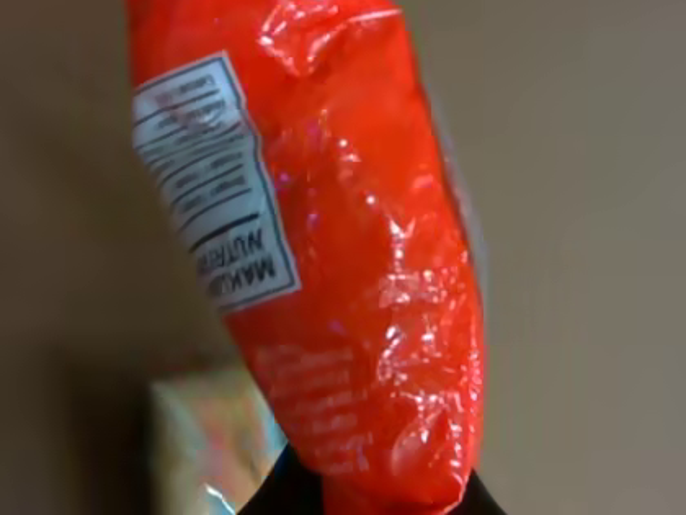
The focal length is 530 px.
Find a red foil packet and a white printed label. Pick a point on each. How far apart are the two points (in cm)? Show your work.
Red foil packet: at (330, 237), depth ≈ 6.2 cm
White printed label: at (209, 172), depth ≈ 6.4 cm
Offset in the image plane ≈ 1.7 cm
Depth offset = 6.4 - 6.2 = 0.2 cm
Total distance = √(offset in the image plane² + depth offset²) = √(1.7² + 0.2²) = 1.7 cm
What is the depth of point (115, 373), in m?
0.209
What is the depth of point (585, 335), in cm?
41.6
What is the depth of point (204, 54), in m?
0.064
